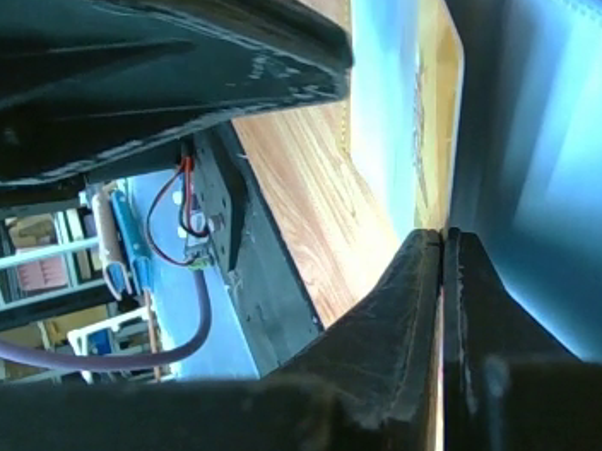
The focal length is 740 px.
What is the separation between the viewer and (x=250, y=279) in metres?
0.40

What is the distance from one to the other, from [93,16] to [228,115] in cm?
3.6

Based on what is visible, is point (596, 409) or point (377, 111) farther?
point (377, 111)

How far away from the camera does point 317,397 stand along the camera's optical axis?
0.04 m

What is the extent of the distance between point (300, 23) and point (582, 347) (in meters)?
0.09

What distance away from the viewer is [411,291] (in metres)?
0.10

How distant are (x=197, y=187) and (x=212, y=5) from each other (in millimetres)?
307

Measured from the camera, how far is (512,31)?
4.75 inches

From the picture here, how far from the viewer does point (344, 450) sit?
0.04 meters

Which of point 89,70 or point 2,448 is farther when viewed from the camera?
point 89,70

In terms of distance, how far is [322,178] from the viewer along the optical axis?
274 millimetres

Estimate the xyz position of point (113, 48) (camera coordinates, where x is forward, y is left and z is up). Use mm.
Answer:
(157, 38, 37)

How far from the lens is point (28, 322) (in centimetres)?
436.1

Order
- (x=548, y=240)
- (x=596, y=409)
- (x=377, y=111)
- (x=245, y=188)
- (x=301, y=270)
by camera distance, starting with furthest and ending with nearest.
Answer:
1. (x=245, y=188)
2. (x=301, y=270)
3. (x=377, y=111)
4. (x=548, y=240)
5. (x=596, y=409)

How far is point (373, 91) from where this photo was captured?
0.19 metres

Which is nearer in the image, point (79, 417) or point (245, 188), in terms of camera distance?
point (79, 417)

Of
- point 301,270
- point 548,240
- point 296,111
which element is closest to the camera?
point 548,240

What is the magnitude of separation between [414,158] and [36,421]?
5.05 inches

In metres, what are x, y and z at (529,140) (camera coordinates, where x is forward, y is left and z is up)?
(0.124, -0.040, 0.015)

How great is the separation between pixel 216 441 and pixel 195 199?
1.486 ft

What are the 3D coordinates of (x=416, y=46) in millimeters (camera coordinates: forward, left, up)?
(144, -23, 36)

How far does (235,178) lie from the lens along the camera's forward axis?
38.2 centimetres

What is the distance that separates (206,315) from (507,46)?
34.9cm
